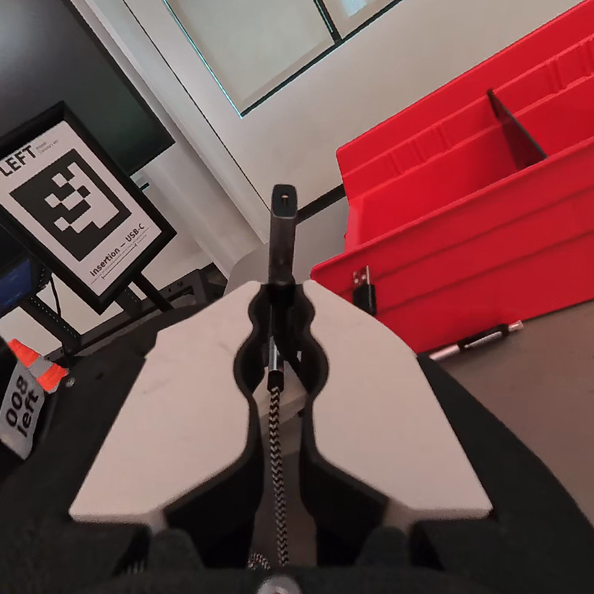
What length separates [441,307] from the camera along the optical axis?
25.4 cm

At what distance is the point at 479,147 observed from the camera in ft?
1.26

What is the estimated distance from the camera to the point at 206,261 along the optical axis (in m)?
3.01

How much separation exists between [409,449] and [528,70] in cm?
38.4

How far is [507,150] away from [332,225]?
0.752ft

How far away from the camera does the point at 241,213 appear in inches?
108.05

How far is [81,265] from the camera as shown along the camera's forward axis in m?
0.75

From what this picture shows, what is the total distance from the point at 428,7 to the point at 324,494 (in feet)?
9.31

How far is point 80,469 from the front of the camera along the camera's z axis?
6.8cm

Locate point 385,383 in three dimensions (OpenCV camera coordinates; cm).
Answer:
(1.8, 1.8, 8.8)

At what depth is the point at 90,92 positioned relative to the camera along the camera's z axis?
1220 millimetres

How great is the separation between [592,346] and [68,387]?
28.0cm

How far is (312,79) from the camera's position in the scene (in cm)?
252.4

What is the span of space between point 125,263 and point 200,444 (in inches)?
31.96

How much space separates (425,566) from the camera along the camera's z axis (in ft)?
0.20

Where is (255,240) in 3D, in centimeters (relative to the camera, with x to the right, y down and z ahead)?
(-29.1, -37.6, 284.5)

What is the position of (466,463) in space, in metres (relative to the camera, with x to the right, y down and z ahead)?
(0.028, 0.028, 0.071)
